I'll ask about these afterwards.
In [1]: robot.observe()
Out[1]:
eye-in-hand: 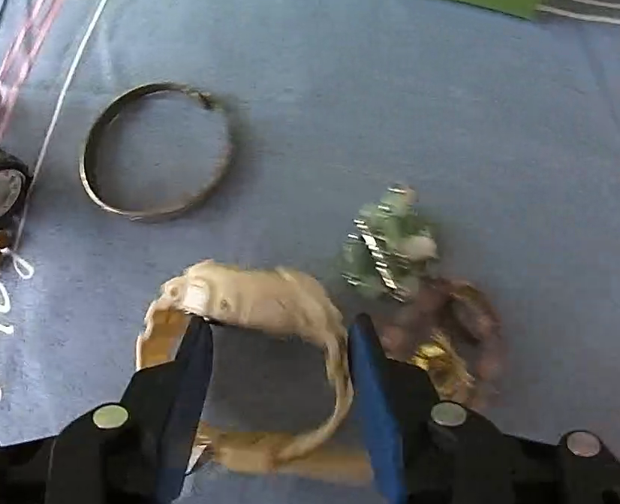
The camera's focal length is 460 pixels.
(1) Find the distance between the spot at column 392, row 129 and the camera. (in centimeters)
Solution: ~16.7 centimeters
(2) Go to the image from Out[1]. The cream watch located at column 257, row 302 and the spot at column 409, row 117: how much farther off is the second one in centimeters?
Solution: ~4.0 centimeters
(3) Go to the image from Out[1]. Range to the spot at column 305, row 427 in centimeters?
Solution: ~14.7 centimeters
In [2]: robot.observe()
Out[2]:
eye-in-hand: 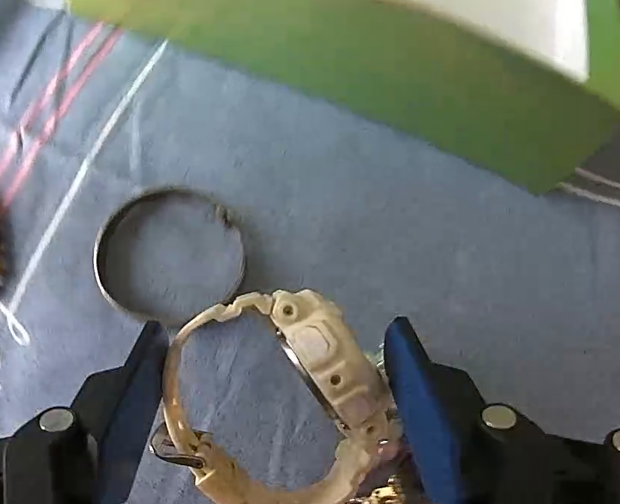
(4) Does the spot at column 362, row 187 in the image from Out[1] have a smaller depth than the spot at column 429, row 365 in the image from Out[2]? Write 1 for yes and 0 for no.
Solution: 0
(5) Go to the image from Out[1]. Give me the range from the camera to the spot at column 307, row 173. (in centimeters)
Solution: ~16.5 centimeters
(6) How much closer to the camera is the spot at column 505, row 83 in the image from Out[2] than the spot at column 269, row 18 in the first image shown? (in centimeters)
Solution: 2.7 centimeters
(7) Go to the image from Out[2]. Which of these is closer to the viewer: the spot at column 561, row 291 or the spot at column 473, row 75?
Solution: the spot at column 473, row 75
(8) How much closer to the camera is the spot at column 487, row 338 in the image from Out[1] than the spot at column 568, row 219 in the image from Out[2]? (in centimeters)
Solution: 5.6 centimeters
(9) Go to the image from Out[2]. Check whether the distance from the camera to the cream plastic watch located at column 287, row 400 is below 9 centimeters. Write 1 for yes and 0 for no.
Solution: 0
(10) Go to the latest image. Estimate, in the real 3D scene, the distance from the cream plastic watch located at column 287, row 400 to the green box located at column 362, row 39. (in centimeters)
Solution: ~14.0 centimeters
